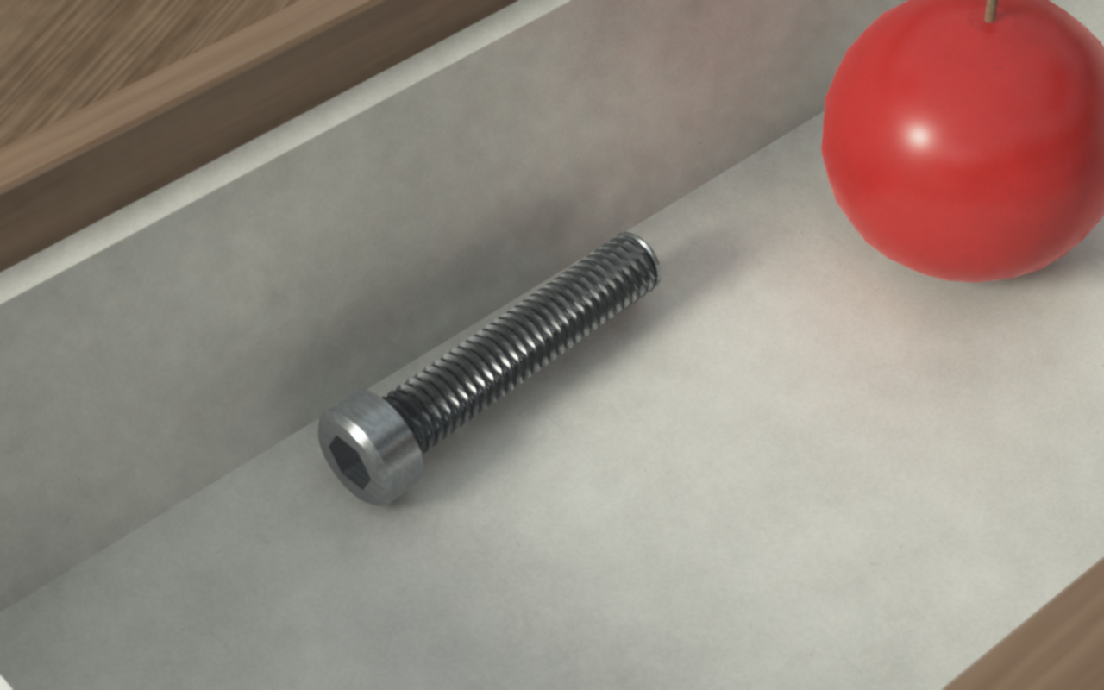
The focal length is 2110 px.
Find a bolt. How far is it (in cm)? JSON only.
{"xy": [479, 372], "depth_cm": 47.5}
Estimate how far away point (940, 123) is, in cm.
47.4
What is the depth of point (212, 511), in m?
0.472
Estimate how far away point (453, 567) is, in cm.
45.8
